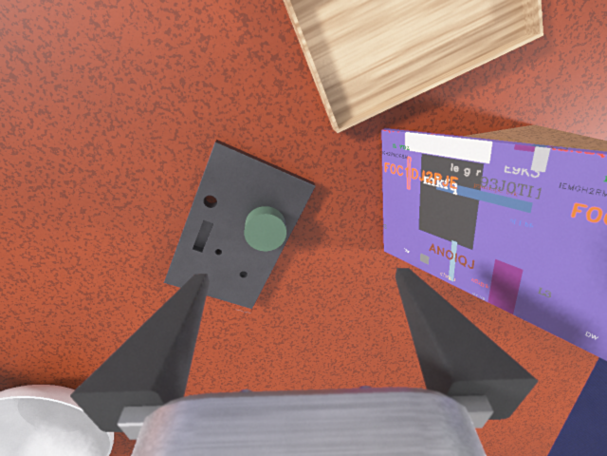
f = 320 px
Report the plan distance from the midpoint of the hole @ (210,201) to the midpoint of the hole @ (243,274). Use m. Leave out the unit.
0.076
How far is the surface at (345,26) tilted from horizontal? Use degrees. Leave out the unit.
0
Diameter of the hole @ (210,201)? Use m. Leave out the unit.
0.011
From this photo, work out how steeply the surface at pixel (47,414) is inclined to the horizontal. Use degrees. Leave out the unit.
0
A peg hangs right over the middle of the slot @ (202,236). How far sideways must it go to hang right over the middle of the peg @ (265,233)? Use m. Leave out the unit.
0.054
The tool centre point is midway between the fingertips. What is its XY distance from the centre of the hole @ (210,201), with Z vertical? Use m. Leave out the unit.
0.064
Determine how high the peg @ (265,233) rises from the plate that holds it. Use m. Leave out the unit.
0.015
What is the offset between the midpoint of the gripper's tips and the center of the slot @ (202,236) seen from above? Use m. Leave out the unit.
0.083
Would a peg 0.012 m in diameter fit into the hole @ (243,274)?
Nope.
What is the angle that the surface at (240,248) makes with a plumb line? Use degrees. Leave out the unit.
90
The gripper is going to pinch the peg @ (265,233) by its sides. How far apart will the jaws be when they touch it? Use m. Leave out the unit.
0.034
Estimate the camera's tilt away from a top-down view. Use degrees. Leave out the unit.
27
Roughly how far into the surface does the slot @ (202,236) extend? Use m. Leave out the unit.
0.007
